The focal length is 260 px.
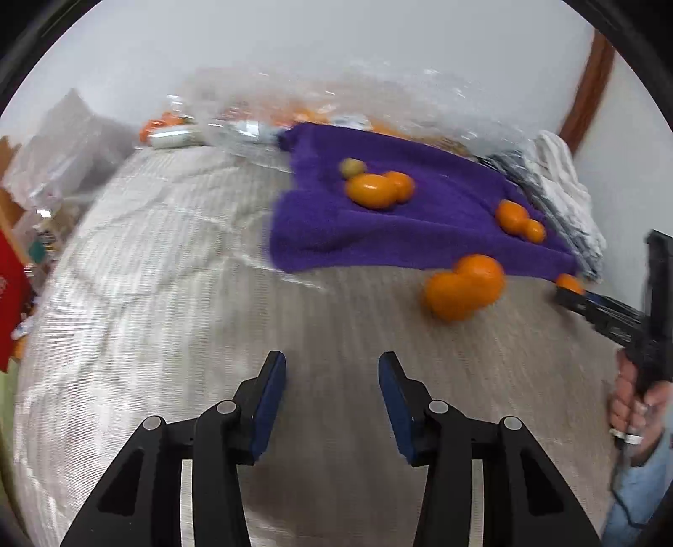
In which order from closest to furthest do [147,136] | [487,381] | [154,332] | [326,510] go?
[326,510] → [154,332] → [487,381] → [147,136]

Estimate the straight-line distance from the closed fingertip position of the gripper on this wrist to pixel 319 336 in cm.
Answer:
1.5

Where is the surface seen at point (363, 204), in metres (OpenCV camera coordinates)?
(0.026, -0.075, 0.213)

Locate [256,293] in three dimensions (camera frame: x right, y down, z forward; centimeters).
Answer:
(-4.5, 0.1, 14.9)

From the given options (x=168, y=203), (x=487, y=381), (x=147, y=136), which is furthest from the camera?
(x=147, y=136)

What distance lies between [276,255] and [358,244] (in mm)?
52

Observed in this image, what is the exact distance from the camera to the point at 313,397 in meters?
0.12

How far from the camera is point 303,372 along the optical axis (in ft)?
0.41

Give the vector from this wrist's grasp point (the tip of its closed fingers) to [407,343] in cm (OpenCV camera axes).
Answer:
(4.4, -0.4, 1.6)

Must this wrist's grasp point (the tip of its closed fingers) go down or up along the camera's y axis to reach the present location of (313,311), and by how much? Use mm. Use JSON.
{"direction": "up", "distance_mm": 24}

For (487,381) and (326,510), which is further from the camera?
(487,381)

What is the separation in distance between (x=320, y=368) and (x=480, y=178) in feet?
1.26

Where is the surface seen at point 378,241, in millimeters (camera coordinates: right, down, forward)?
(30, -32, 164)

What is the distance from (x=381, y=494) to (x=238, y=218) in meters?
0.20

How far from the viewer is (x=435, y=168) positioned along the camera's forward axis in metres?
0.32

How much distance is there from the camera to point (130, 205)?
17.8 cm

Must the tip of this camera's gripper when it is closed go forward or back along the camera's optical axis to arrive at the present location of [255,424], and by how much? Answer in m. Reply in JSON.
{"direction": "back", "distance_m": 0.060}

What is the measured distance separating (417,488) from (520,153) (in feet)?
1.96

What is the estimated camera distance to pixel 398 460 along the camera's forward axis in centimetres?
10.2

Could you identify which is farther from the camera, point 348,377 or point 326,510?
point 348,377

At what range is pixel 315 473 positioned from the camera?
94mm

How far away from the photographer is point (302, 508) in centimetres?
8.2

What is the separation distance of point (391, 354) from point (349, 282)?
6.7cm

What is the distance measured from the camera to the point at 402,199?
0.740ft

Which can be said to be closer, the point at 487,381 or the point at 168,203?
the point at 487,381

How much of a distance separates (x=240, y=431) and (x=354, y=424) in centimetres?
6.2

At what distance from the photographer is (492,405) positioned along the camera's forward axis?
12.7 centimetres
